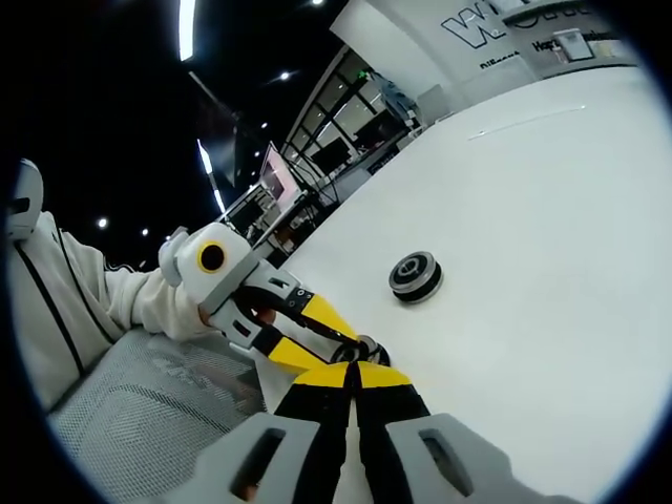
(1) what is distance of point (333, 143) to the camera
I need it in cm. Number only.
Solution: 268.3
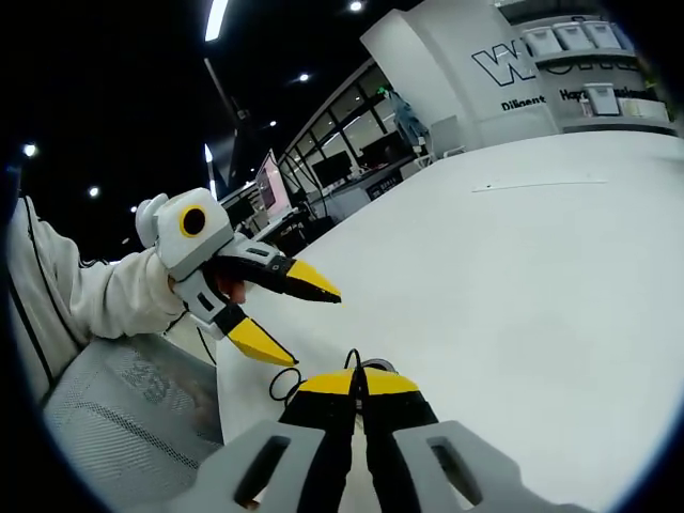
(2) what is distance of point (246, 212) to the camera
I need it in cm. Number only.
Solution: 352.5
